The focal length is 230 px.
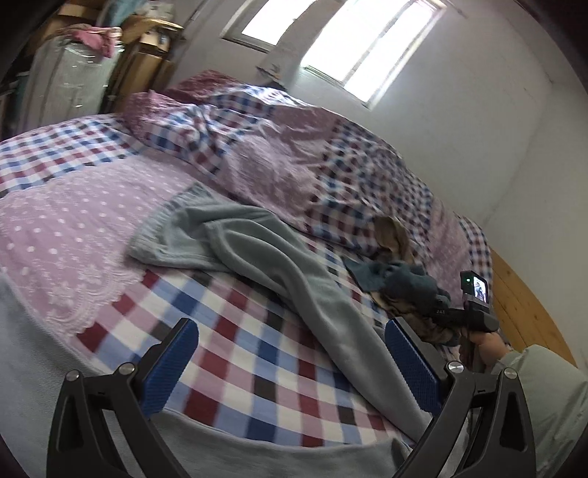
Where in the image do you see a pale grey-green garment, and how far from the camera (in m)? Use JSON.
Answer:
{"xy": [257, 250], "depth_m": 0.293}

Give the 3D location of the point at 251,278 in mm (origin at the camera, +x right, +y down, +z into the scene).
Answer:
(-48, 31, 282)

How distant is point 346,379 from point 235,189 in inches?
15.47

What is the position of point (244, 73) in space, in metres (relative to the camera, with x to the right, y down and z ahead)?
(-0.232, -0.941, 0.878)

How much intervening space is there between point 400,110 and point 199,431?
1.38 meters

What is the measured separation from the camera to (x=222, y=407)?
134 mm

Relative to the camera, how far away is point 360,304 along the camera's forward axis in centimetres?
38.9

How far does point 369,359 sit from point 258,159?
45.3 centimetres

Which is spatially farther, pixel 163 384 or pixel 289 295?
pixel 289 295

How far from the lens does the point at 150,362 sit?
6.5 centimetres

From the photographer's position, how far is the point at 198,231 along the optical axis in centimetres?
29.4

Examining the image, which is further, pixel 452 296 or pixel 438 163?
pixel 438 163

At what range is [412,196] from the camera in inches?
32.74

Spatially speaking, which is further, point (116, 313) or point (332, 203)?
point (332, 203)

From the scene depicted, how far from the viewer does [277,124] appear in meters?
0.63

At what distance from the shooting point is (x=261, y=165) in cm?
48.3

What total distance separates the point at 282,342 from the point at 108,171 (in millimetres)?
394

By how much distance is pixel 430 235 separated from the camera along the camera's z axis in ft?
2.57

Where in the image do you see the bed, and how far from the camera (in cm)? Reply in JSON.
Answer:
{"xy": [235, 352], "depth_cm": 19.2}
